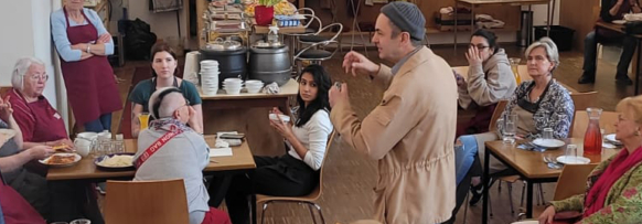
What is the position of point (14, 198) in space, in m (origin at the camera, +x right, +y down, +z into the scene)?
(-1.65, 0.46, 5.26)

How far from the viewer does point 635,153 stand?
4.37 meters

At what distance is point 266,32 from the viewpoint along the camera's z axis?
9.17m

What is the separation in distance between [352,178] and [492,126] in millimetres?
1407

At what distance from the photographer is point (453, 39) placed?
1535cm

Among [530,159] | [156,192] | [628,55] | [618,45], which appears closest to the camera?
[156,192]

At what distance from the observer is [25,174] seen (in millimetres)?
5759

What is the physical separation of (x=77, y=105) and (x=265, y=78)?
144cm

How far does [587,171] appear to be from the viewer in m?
5.07

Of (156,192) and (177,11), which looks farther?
(177,11)

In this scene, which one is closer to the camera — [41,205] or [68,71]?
[41,205]

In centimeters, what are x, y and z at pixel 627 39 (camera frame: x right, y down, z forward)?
(366, -87, 1180)

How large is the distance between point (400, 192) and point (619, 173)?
1016 millimetres

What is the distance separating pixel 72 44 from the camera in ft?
24.2

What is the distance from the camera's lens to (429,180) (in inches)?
167

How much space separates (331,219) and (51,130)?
196cm

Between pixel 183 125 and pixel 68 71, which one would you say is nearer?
pixel 183 125

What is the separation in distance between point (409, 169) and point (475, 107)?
285cm

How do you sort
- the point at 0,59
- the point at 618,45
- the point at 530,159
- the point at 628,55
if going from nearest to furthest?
the point at 530,159 < the point at 0,59 < the point at 628,55 < the point at 618,45

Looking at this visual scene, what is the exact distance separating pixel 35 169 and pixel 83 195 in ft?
1.12

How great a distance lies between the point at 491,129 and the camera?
6.72 meters

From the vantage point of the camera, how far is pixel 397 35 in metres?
4.10

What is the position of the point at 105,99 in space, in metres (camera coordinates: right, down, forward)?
(-1.68, -0.09, 7.62)
